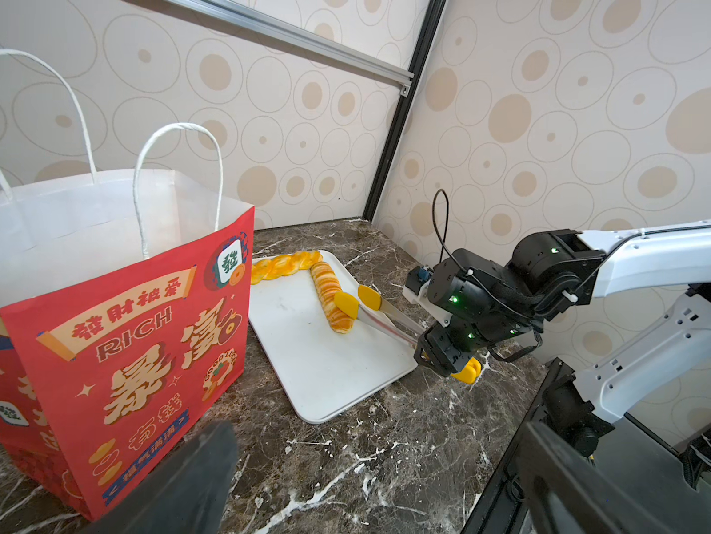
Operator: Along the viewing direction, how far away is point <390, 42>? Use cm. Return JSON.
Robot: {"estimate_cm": 77.8}
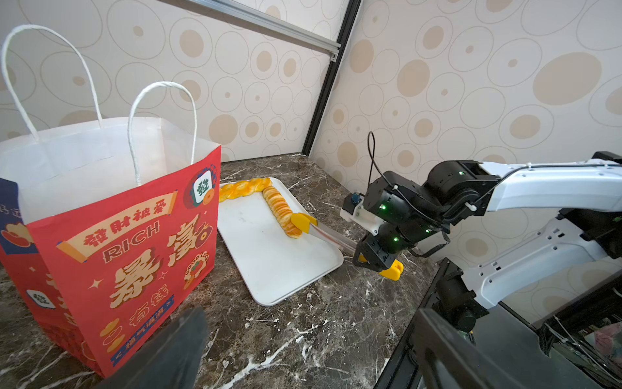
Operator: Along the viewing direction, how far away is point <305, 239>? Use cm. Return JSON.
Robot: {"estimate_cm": 61.3}
